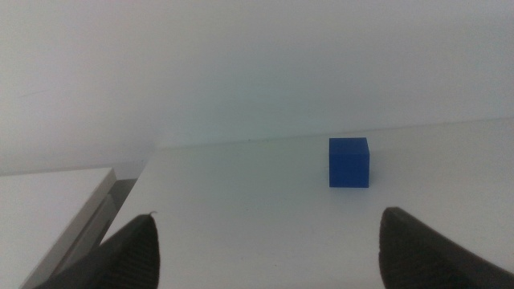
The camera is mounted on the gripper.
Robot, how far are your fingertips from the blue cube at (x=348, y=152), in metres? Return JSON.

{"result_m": 0.367}

